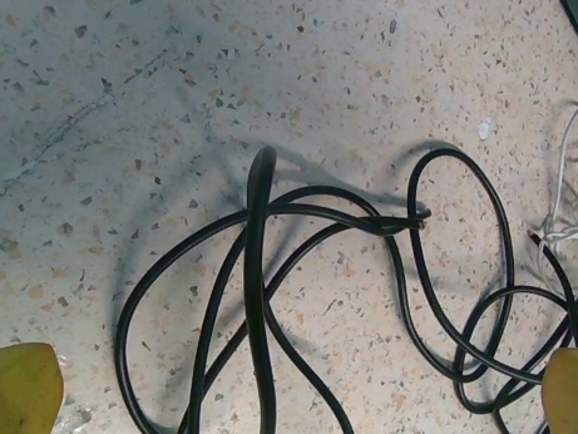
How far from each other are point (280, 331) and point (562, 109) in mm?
182

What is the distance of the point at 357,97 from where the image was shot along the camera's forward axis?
0.175 m

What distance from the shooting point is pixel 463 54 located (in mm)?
200

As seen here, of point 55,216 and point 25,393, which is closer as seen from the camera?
point 25,393

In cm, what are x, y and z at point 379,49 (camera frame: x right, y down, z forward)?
(3.4, -6.2, 17.9)

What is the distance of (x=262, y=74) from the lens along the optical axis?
15.6 cm

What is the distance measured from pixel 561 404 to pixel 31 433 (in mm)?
95

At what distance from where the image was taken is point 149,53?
0.455 ft

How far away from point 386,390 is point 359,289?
0.142 ft

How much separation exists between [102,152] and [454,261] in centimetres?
14.5

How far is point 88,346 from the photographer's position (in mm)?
137

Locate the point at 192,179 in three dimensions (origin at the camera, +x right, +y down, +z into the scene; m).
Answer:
(-0.029, -0.011, 0.148)

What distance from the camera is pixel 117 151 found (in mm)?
137

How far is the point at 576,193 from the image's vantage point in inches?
9.69

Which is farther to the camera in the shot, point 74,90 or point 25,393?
point 74,90

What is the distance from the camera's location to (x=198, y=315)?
0.152 m

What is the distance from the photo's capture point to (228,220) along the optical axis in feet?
0.493

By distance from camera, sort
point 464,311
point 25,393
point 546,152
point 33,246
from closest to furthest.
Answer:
1. point 25,393
2. point 33,246
3. point 464,311
4. point 546,152

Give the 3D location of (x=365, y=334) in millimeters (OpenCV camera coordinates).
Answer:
(29, 44, 184)

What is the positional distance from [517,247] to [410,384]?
0.083 meters

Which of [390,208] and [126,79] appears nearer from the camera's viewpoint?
[126,79]

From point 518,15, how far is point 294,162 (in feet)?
0.448

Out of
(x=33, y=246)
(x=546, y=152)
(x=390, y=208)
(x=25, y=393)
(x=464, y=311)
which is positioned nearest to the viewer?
(x=25, y=393)
